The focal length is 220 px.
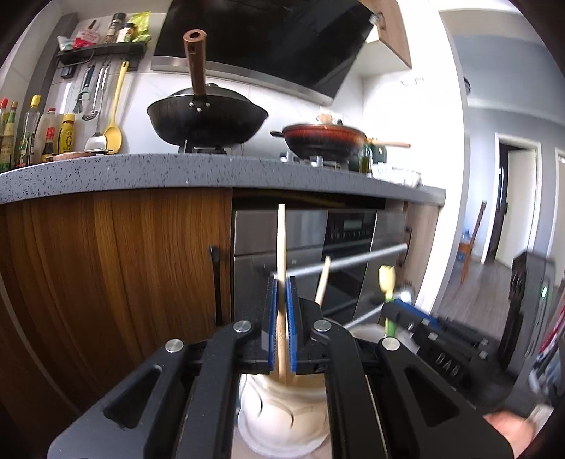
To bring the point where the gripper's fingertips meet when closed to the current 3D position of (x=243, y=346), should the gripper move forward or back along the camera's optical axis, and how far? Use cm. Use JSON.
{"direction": "back", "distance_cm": 5.9}

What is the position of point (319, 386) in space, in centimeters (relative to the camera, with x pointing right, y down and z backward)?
(2.4, 9.4, -10.6)

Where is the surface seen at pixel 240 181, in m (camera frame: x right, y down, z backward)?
(-0.056, -0.071, -0.298)

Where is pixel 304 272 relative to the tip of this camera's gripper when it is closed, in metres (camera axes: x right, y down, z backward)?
(0.047, 0.040, -0.264)

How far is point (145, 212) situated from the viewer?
0.261m

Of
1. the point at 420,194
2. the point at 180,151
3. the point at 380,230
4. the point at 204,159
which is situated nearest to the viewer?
the point at 204,159

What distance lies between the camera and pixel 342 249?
500 mm

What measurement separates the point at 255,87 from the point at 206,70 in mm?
245

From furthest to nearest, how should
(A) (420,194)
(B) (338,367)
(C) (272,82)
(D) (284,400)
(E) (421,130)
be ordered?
(E) (421,130), (C) (272,82), (A) (420,194), (D) (284,400), (B) (338,367)

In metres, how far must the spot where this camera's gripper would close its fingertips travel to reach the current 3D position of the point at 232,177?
0.204

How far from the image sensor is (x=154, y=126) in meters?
0.470

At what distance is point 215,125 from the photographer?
0.465m

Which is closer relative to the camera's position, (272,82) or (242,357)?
(242,357)

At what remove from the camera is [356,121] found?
1.180 m

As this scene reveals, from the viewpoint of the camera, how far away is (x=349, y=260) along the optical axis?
18.04 inches

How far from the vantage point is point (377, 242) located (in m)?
0.583

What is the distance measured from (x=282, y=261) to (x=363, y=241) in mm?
462

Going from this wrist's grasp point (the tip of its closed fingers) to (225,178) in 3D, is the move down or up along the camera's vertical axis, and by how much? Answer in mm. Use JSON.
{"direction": "up", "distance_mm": 108}

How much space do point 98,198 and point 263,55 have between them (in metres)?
0.856

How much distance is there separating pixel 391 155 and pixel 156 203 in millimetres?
1223

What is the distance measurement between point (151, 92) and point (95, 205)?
0.684 metres

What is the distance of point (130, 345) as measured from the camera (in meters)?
0.280

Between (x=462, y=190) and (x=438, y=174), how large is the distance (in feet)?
0.513

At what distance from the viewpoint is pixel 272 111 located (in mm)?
892

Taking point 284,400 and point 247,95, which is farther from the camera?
point 247,95

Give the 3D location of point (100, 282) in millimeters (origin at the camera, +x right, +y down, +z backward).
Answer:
(-271, 78, -239)
